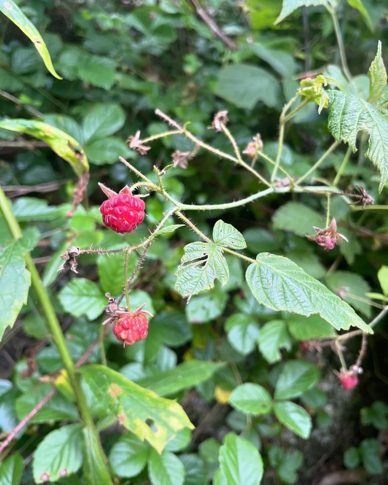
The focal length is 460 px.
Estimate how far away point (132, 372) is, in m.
0.249
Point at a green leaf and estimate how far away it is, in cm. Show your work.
Pixel: (298, 292)
Endpoints: (248, 266), (371, 330)
Size in pixels = sqrt((371 - 248)^2 + (330 - 266)^2) = 139 px
True size ≈ 4.5 cm
Depth = focal length * true size / size in pixels = 460 * 4.5 / 139 = 14.9 cm
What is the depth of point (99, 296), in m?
0.227
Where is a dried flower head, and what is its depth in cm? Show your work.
Pixel: (327, 236)
Endpoints: (308, 238), (343, 234)
Size in pixels = sqrt((343 - 308)^2 + (238 - 234)^2) = 35 px
True size ≈ 1.3 cm
Depth = focal length * true size / size in pixels = 460 * 1.3 / 35 = 17.1 cm
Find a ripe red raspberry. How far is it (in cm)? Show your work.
Pixel: (121, 210)
Endpoints: (99, 183), (136, 227)
Size in pixels = sqrt((136 - 99)^2 + (227 - 183)^2) = 57 px
True size ≈ 1.8 cm
Depth = focal length * true size / size in pixels = 460 * 1.8 / 57 = 14.5 cm
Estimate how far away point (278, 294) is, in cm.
14.8
